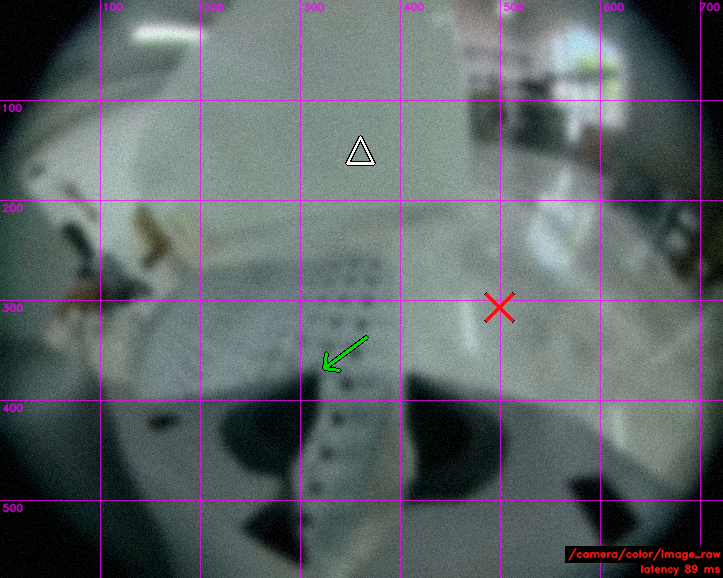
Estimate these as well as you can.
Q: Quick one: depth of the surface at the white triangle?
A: 10.8 inches
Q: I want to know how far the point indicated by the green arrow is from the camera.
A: 5.5 inches
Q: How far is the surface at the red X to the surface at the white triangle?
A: 13.5 inches
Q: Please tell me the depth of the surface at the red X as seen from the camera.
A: 5.9 inches
